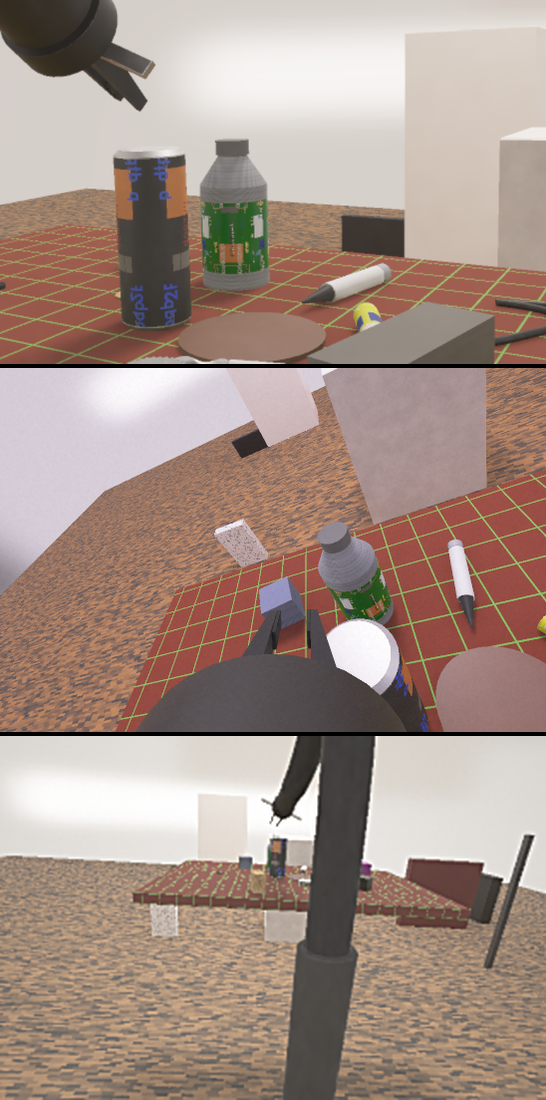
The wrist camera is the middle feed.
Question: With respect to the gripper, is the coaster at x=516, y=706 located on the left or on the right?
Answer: Easy: right.

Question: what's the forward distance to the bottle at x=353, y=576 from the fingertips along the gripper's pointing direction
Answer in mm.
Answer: It's 105 millimeters.

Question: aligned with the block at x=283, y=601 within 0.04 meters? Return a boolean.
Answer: False

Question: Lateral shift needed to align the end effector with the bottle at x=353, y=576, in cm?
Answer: My estimate is 5.1 centimeters to the right.

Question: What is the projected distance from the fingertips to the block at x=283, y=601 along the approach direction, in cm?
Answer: 18.3 centimeters in the pointing direction.

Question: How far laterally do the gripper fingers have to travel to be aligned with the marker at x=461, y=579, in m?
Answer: Roughly 0.175 meters to the right.

